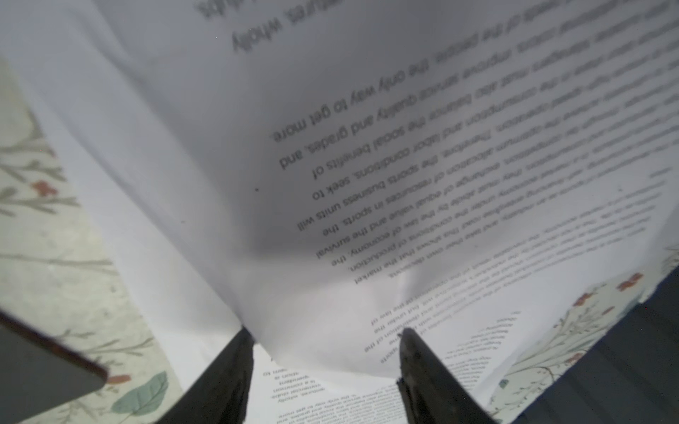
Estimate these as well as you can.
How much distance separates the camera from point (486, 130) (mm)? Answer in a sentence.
Its depth is about 72 mm.
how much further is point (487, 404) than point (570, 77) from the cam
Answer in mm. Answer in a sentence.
My estimate is 149 mm.
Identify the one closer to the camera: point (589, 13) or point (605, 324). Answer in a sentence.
Point (589, 13) is nearer the lens.
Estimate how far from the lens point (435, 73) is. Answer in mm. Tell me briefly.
About 61 mm.
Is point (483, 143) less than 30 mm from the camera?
No.
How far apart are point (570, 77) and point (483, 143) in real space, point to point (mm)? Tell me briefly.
Around 28 mm, point to point.
